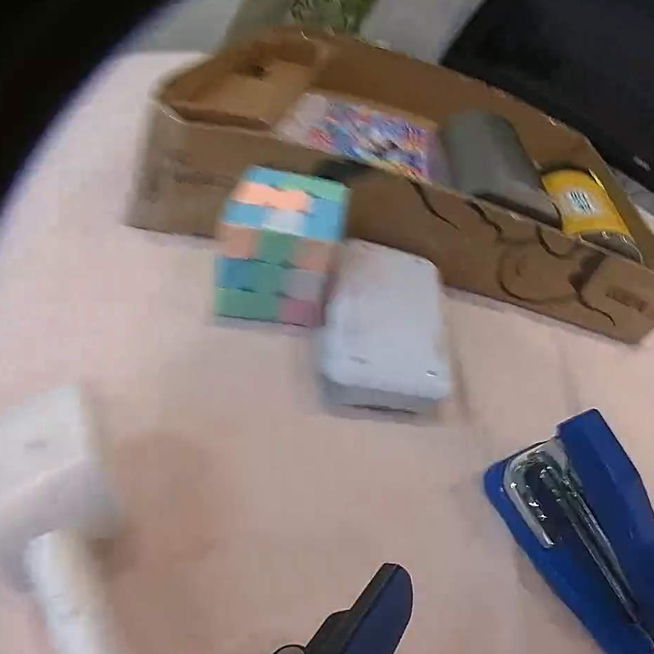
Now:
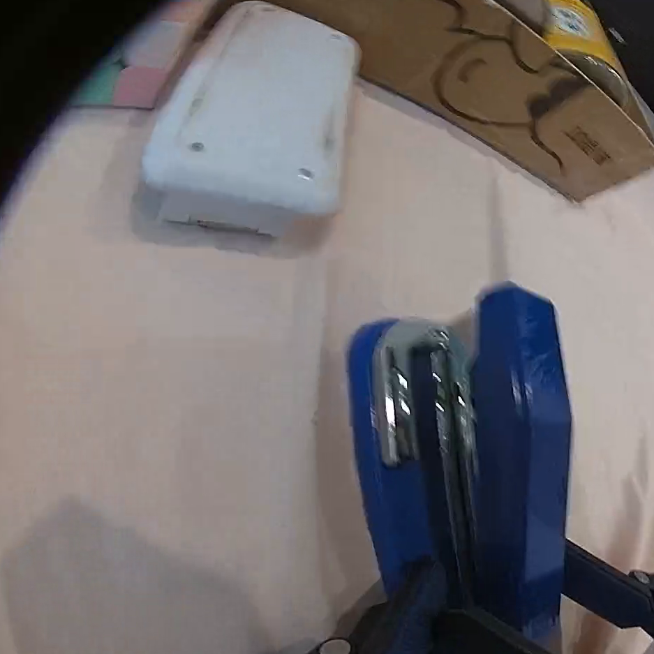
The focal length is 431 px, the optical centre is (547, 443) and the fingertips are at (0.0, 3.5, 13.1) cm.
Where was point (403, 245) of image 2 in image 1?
[505, 406]
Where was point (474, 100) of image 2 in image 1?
[530, 287]
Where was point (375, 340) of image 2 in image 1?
[504, 470]
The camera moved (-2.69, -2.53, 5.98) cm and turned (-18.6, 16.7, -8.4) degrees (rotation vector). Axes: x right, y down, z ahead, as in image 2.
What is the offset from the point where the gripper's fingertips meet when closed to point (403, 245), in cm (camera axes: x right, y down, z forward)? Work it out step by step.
Same point in image 1: (505, 406)
Lens distortion: too large to triangulate
Depth by eye ~ 14.6 cm
Right of the camera ~ -5.6 cm
Down from the camera ~ -7.6 cm
Offset = (right, down, depth) - fingertips = (-5.6, -7.6, 14.6) - (0.0, 3.5, 13.1) = (-5.6, -11.1, 1.5) cm
Between the fingers? no
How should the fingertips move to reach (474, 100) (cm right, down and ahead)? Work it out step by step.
Same point in image 1: (530, 287)
Lens distortion: too large to triangulate
Depth by eye ~ 15.9 cm
Right of the camera ~ -3.6 cm
Down from the camera ~ -16.8 cm
Offset = (right, down, depth) - fingertips = (-3.6, -16.8, 15.9) - (0.0, 3.5, 13.1) = (-3.6, -20.3, 2.8) cm
Between the fingers? no
